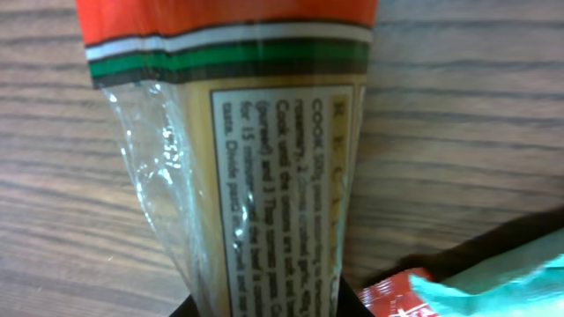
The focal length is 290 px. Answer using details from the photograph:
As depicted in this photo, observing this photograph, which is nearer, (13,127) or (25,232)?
(13,127)

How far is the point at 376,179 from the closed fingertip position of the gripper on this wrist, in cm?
5.1

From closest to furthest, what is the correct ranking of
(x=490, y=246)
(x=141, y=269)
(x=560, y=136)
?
(x=560, y=136), (x=490, y=246), (x=141, y=269)

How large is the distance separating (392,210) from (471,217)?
3.1cm

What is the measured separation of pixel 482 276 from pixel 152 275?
155 mm

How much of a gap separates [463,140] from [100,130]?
14.6 cm

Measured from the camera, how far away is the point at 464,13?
8.8cm

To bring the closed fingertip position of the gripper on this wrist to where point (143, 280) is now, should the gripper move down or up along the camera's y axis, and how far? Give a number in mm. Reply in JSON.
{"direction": "down", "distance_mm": 34}

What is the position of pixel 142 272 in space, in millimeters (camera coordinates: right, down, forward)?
(-75, 63, 155)

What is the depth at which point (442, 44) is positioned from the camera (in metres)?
0.09

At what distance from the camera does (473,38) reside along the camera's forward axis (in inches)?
3.58

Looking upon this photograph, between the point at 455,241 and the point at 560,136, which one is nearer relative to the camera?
the point at 560,136

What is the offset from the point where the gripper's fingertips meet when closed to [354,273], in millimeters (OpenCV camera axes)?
(36, 20, 40)

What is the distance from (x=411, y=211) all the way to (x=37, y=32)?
164 millimetres

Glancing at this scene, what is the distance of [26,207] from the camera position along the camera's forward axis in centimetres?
14.7

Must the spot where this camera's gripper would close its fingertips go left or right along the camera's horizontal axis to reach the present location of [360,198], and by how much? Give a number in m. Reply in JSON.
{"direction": "right", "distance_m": 0.034}

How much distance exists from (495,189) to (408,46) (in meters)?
0.07

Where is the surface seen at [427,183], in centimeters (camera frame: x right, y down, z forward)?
(5.9, 1.0, 11.3)

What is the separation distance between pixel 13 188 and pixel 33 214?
1.6cm

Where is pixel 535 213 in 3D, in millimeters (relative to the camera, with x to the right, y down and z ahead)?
(101, 22, 111)

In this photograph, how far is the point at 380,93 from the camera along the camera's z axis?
3.98 inches

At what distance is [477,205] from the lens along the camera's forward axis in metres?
0.11

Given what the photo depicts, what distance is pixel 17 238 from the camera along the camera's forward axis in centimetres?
15.7

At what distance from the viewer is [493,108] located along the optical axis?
9.8cm

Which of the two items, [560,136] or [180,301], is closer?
[560,136]

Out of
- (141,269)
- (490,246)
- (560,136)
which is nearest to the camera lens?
(560,136)

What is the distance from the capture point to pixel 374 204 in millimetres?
119
